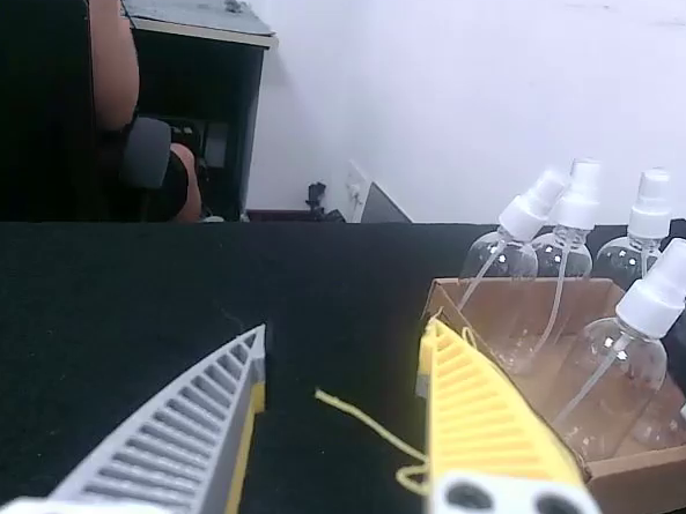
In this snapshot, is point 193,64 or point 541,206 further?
point 193,64

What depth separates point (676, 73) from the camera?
0.766m

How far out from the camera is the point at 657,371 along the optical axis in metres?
0.261

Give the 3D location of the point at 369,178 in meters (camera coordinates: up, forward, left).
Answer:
(0.270, 1.806, -0.091)

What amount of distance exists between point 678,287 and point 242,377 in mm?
212

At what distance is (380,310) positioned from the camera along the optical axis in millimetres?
420

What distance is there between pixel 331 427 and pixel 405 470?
0.156 feet

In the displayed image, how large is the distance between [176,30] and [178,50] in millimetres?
191

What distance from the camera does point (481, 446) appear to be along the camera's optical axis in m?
0.089

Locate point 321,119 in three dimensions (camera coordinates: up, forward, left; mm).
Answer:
(547, 2084, 87)

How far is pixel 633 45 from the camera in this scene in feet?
2.727

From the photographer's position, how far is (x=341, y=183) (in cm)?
207.9

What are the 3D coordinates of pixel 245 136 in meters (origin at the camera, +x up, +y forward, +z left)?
(0.486, 2.113, 0.393)

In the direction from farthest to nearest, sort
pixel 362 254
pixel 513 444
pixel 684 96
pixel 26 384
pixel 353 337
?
1. pixel 684 96
2. pixel 362 254
3. pixel 353 337
4. pixel 26 384
5. pixel 513 444

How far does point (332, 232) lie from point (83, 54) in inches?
13.08

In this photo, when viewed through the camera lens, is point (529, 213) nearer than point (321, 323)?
Yes

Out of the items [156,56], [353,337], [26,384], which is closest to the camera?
[26,384]

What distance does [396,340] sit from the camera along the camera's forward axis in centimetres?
39.1

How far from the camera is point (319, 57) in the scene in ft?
6.466

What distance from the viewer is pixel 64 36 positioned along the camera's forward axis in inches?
21.26

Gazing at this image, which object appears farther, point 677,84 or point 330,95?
point 330,95

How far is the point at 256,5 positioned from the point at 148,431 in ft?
7.026

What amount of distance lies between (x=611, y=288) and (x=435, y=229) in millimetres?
216
